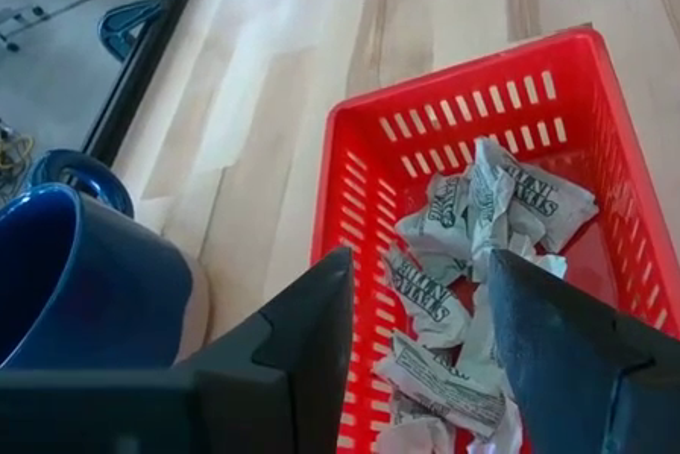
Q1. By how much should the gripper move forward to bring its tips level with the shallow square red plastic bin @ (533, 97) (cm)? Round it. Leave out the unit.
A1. 11

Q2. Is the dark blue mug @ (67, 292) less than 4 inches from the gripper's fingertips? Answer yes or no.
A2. no

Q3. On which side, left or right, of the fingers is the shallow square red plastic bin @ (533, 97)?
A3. right

